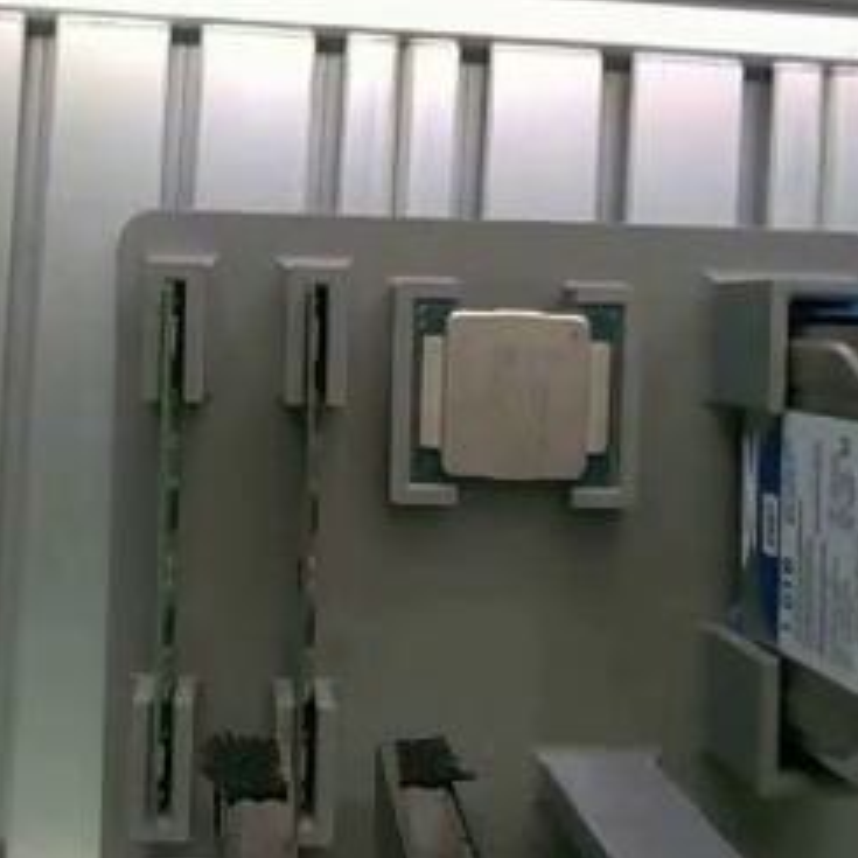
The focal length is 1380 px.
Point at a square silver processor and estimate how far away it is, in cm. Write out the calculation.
Position in the image: (516, 372)
Opposite edges: (507, 477), (513, 313)
Size in pixels = √((513 − 507)² + (477 − 313)²) = 164 px
True size ≈ 4.2 cm
Depth = focal length × true size ÷ size in pixels = 1380 × 4.2 ÷ 164 = 35.3 cm
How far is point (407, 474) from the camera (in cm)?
35.8
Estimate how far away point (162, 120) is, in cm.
37.8
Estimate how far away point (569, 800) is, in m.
0.34
